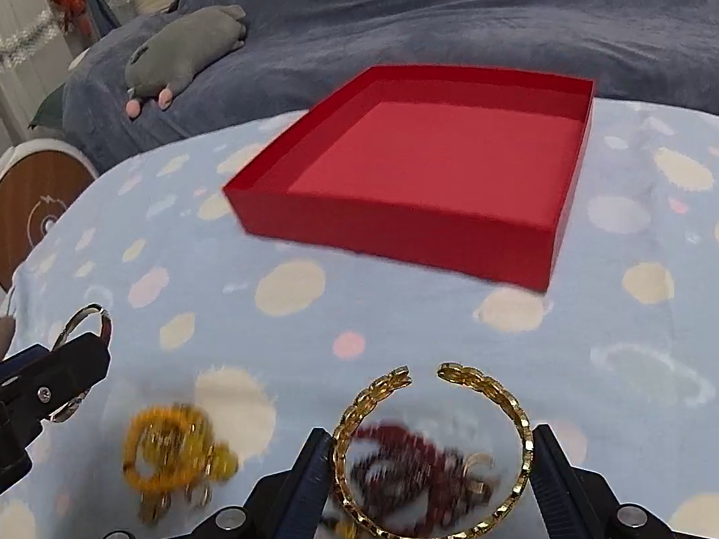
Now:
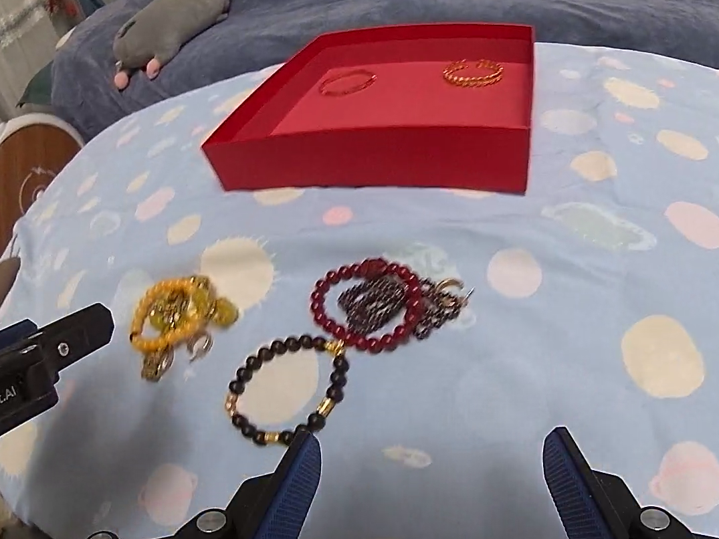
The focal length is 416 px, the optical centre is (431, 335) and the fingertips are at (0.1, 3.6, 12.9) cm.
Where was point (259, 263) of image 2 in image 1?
[259, 405]
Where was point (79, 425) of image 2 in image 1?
out of view
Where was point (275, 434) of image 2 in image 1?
out of view
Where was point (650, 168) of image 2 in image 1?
[708, 281]
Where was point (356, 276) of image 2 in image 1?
[372, 440]
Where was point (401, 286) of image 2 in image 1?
[424, 467]
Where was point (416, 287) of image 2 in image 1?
[440, 467]
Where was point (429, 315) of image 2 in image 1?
[454, 500]
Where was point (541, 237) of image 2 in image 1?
[589, 400]
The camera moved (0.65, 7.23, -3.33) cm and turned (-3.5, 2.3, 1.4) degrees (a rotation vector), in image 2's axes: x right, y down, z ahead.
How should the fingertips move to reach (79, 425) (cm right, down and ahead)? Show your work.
Same point in image 1: out of view, so can't triangulate
Depth ≈ 20.0 cm
Right of the camera ≈ -23.6 cm
Down from the camera ≈ 6.1 cm
Offset = (right, down, depth) - fingertips = (-23.6, 6.1, 20.0) - (0.1, 3.6, 12.9) = (-23.7, 2.5, 7.1) cm
Between the fingers? no
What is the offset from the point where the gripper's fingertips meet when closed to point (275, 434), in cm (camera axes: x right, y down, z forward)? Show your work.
Same point in image 1: out of view, so can't triangulate
Depth ≈ 18.5 cm
Right of the camera ≈ -7.4 cm
Down from the camera ≈ 4.7 cm
Offset = (right, down, depth) - fingertips = (-7.4, 4.7, 18.5) - (0.1, 3.6, 12.9) = (-7.5, 1.1, 5.6) cm
Between the fingers? no
